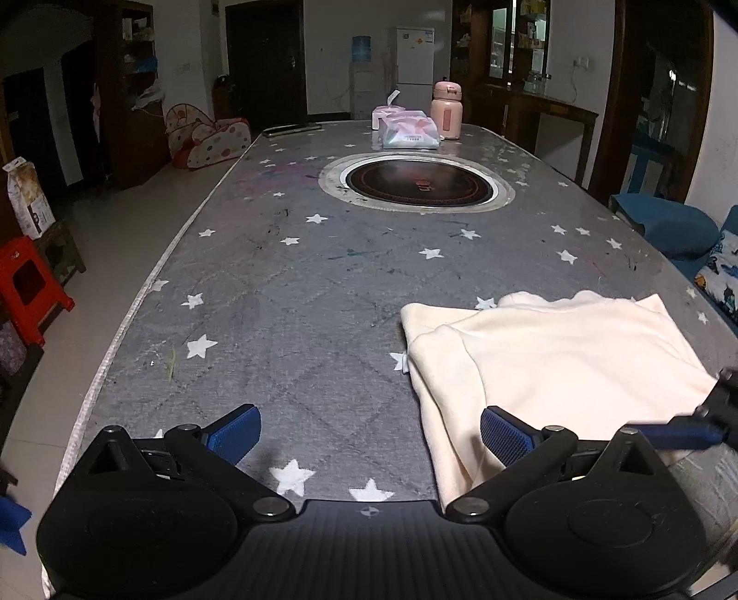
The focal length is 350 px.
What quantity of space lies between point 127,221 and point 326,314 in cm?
269.8

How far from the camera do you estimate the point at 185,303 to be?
287 mm

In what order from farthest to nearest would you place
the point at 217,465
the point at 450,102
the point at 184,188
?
1. the point at 184,188
2. the point at 450,102
3. the point at 217,465

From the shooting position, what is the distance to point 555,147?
234.9 cm

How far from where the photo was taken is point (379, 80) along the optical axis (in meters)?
3.786

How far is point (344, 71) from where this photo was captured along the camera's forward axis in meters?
3.712

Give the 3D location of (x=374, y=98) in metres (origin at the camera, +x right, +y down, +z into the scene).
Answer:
(0.042, -3.086, 3.954)

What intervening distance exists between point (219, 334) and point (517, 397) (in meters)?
0.221

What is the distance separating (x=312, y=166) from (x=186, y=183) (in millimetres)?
2666

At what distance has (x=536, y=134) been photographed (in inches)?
101.08

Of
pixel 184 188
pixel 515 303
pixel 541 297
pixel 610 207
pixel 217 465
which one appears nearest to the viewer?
pixel 217 465

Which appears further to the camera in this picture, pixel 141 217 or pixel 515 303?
pixel 141 217

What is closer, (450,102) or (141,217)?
(450,102)

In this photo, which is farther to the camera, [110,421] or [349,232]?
[349,232]

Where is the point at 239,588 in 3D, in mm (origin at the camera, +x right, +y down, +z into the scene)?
(-20, 41, 38)

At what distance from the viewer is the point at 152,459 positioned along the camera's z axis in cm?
7.5

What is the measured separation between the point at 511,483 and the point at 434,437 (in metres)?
0.119

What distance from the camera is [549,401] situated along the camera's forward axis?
182 mm

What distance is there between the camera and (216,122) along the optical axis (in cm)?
313.3

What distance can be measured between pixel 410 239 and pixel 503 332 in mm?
172

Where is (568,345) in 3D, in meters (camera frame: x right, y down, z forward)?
(0.141, 0.015, 0.218)

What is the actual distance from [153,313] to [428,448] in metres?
0.267

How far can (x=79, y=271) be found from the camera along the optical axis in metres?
1.596
